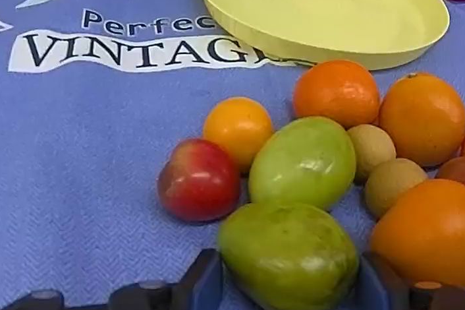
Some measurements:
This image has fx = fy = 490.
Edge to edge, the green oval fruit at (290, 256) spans 4.2cm.
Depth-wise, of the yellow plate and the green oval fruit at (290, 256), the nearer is the green oval fruit.
